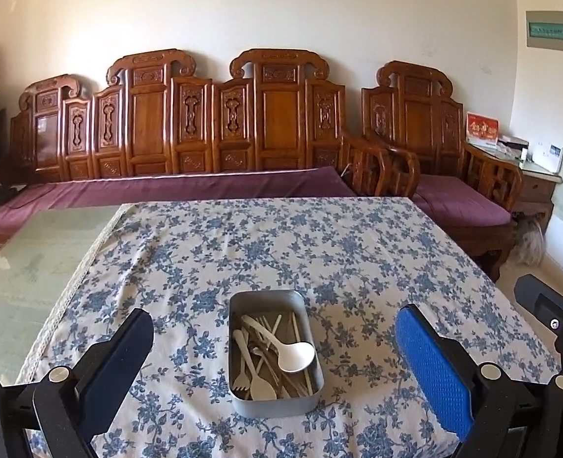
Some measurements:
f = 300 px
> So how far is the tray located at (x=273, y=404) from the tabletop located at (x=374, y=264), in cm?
My estimate is 42.9cm.
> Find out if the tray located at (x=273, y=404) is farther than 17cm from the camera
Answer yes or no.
Yes.
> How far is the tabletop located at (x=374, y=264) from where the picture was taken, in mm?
About 670mm from the camera.
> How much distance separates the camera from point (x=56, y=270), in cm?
I'd say 58.3cm.
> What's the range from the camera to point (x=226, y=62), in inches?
Maybe 55.6in.
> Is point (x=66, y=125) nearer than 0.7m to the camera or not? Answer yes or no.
No.
